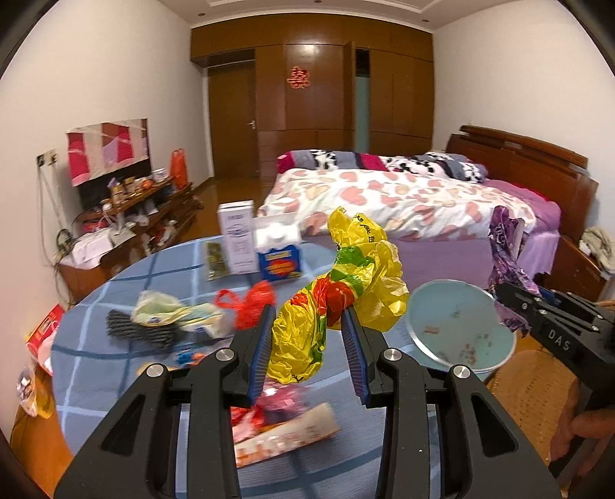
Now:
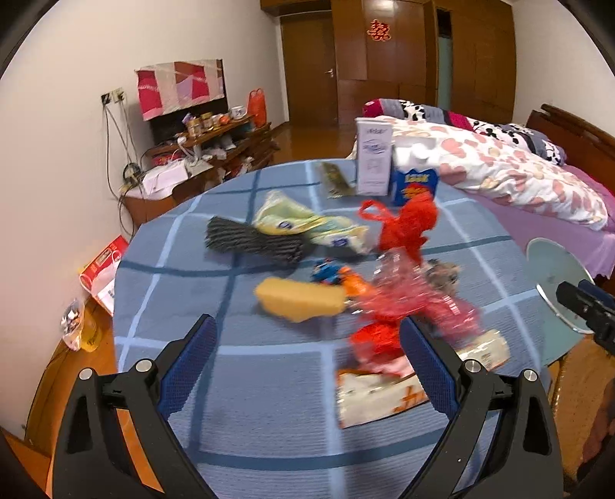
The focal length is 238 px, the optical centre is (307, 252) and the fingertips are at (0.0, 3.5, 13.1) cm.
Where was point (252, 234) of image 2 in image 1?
[135, 326]
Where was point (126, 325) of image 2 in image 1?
[62, 396]
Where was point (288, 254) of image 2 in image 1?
[160, 342]
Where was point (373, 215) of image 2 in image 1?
[227, 304]
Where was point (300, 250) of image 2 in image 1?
[169, 338]
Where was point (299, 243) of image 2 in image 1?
[168, 333]
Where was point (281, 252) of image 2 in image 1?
[156, 341]
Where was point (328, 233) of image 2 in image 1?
[192, 321]
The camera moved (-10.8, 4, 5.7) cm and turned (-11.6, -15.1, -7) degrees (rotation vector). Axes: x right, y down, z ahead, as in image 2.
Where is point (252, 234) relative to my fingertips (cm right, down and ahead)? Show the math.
Match in image 1: (135, 326)
Lens distortion: too large to triangulate
Depth: about 26.9 cm
Right of the camera: about -6.4 cm
Down from the camera: about -2.0 cm
Offset = (right, down, depth) - fingertips = (-6.4, -2.0, 26.9) - (0.0, 3.5, 13.1) = (-6.4, -5.5, 13.8) cm
Would the fingertips close on that exact spot? no
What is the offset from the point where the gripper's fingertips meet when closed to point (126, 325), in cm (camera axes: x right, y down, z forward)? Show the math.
Match in image 1: (62, 396)
Lens distortion: too large to triangulate
Depth: about 20.3 cm
Right of the camera: about -20.7 cm
Down from the camera: about 8.4 cm
Offset = (right, down, depth) - fingertips = (-20.7, 8.4, 20.3) - (0.0, 3.5, 13.1) = (-20.7, 4.9, 7.2) cm
Would the fingertips close on that exact spot? no
